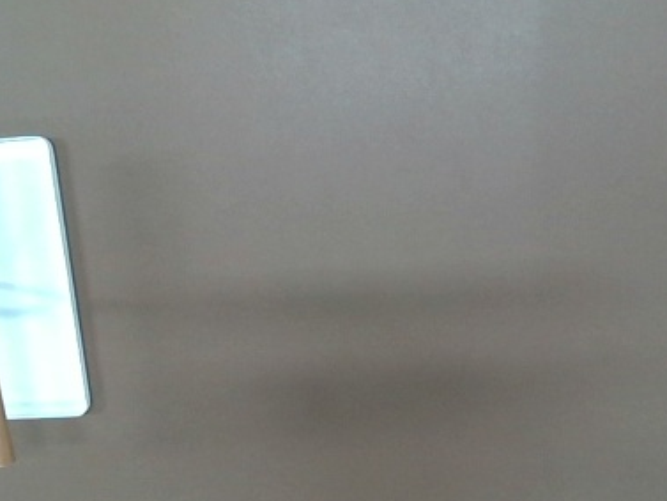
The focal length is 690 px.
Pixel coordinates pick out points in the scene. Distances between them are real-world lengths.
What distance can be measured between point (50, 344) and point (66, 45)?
0.807ft

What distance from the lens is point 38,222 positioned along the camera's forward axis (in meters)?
0.57

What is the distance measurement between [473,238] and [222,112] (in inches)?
8.80

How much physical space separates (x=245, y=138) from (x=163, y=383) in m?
0.22

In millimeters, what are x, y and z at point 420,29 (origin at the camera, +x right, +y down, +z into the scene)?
(66, -168, 523)

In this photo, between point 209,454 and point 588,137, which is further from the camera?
point 209,454

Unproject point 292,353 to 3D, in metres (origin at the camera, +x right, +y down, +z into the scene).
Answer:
(-0.034, 0.087, 0.581)

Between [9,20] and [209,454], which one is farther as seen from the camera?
[209,454]

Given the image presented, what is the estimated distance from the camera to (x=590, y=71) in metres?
0.52

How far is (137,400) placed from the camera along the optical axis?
1.973 feet

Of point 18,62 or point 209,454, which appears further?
point 209,454

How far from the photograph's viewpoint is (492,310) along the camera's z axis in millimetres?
559

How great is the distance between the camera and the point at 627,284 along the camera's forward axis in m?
0.55

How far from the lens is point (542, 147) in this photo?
1.743 feet

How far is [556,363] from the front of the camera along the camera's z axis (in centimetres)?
56.3

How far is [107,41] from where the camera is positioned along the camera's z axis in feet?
1.79

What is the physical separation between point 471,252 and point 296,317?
0.506ft

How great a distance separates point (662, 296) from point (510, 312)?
12.3 cm

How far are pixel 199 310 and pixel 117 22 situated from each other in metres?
0.24

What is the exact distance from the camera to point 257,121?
1.793 ft

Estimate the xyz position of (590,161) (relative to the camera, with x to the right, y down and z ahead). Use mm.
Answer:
(201, -69, 530)
